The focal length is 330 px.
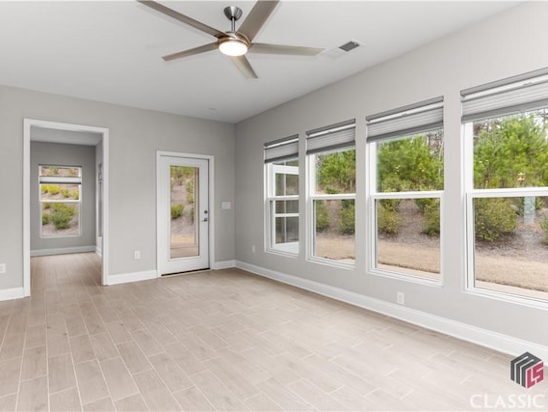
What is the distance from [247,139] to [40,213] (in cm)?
558

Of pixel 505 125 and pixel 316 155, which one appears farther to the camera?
pixel 316 155

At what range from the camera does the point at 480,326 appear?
2727 mm

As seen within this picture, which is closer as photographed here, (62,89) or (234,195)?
(62,89)

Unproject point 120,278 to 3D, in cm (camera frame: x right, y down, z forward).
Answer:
(-231, 109, 501)

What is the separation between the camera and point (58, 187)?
8104 mm

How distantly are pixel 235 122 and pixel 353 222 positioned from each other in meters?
3.18

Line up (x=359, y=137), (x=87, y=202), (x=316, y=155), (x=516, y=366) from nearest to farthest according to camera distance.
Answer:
(x=516, y=366) < (x=359, y=137) < (x=316, y=155) < (x=87, y=202)

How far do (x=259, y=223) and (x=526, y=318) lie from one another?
3.80 m

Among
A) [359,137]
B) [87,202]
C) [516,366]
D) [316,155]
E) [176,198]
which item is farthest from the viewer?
[87,202]

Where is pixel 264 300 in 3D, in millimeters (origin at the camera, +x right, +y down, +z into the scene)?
(-116, 1159, 4039)

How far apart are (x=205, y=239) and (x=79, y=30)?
12.2ft

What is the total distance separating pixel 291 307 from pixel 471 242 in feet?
6.48

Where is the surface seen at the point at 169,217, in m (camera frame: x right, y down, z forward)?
(-1.73, 0.19, 5.53)

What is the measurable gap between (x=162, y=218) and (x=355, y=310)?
341 centimetres

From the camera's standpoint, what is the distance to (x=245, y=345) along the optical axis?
9.14 ft

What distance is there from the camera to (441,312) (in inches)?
118

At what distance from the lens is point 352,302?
12.6 ft

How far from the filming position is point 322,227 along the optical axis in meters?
4.47

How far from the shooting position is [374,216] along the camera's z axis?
145 inches

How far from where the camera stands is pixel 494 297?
8.72 feet

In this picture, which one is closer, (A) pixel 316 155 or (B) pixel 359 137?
(B) pixel 359 137

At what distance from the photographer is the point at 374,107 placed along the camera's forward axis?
3.60m
